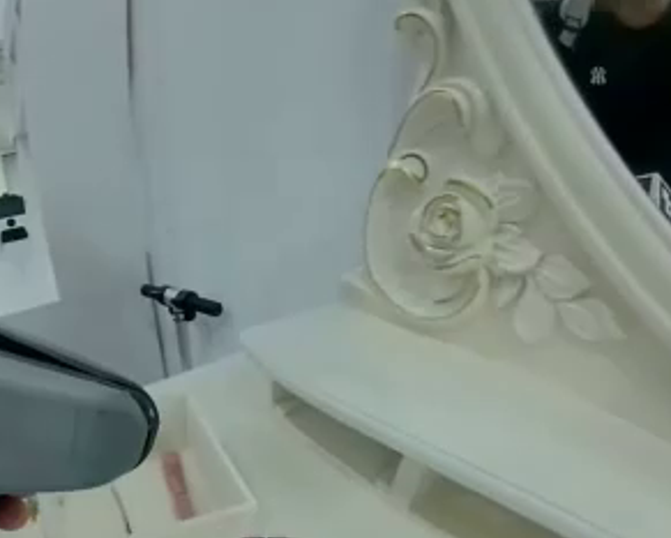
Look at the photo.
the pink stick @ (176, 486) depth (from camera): 20.8 cm
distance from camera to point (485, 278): 26.1 cm
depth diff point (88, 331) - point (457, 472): 58.6 cm
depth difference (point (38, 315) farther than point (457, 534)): 45.8 cm
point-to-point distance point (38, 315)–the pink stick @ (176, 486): 73.7 cm
